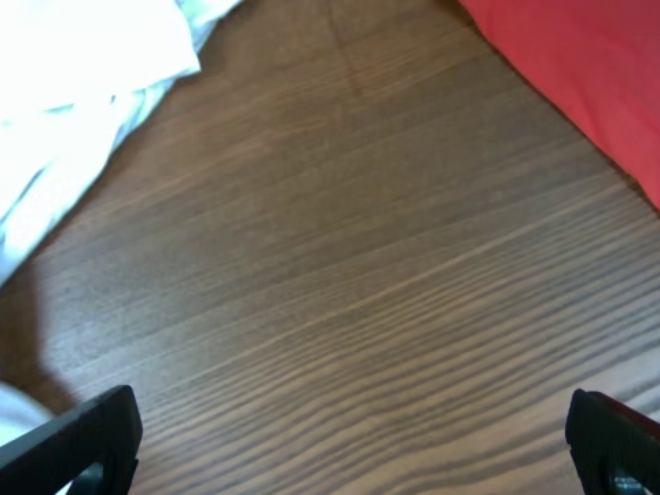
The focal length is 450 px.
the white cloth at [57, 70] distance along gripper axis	0.264 metres.
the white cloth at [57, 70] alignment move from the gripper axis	Left: 0.219 metres, up: 0.054 metres.
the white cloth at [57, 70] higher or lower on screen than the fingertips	Higher.
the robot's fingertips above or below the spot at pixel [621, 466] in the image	Above.
